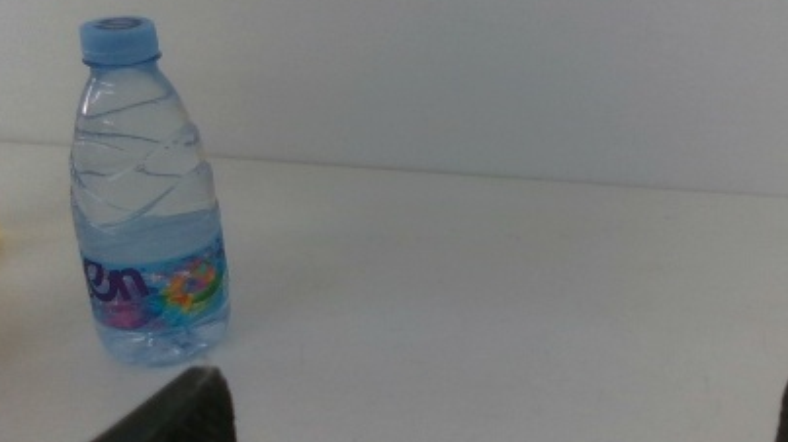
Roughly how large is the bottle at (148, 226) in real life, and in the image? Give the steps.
Actual span ≈ 16.8 cm
Endpoints: (109, 17), (174, 363)
Span in the image = sqrt((174 - 109)^2 + (363 - 17)^2) = 352 px
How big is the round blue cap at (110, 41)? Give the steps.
Actual span ≈ 3.1 cm
Endpoints: (81, 44), (157, 38)
Span in the image = sqrt((157 - 81)^2 + (44 - 38)^2) = 76 px
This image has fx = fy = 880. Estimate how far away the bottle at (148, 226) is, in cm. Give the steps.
Depth = focal length * actual span / span in the image = 880 * 16.8 / 352 = 42.0 cm
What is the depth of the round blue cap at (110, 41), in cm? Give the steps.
Depth = focal length * actual span / span in the image = 880 * 3.1 / 76 = 35.9 cm
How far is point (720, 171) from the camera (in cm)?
63.7
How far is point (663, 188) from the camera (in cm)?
64.9
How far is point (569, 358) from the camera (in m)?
0.455
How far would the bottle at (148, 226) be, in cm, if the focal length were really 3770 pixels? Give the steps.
Depth = focal length * actual span / span in the image = 3770 * 16.8 / 352 = 179.9 cm
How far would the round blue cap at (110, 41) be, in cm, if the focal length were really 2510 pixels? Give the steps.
Depth = focal length * actual span / span in the image = 2510 * 3.1 / 76 = 102.4 cm
